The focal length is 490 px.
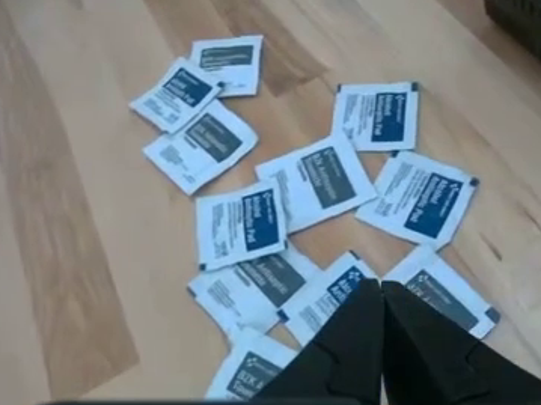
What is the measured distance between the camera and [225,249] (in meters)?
0.27

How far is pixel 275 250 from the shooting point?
0.26m

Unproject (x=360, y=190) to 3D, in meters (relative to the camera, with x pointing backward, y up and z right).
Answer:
(-0.267, 0.007, 0.050)

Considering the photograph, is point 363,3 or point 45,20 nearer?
point 363,3

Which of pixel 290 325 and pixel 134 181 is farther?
pixel 134 181

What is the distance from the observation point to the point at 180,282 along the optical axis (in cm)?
26.8

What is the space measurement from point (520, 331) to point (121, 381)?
0.632 feet

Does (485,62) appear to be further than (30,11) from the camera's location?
No

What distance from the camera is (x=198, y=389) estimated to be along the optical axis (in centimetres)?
23.6

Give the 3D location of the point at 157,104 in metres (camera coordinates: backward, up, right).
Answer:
(-0.335, 0.064, -0.073)

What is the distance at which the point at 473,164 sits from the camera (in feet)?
0.85

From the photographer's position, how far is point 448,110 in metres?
0.28

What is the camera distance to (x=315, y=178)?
10.95 inches

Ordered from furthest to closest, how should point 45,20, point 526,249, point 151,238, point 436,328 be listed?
point 45,20 → point 151,238 → point 526,249 → point 436,328

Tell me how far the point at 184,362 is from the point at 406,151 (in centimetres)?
16.3

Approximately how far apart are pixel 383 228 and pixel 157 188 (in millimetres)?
137

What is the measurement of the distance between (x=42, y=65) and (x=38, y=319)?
0.20 m

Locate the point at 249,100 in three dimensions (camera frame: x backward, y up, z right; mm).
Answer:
(-321, 66, -12)

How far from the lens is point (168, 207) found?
0.965 feet

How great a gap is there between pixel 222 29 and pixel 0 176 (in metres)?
0.18

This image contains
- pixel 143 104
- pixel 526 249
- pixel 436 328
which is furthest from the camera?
pixel 143 104

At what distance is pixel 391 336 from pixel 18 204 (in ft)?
0.98

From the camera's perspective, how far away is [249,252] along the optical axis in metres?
0.26
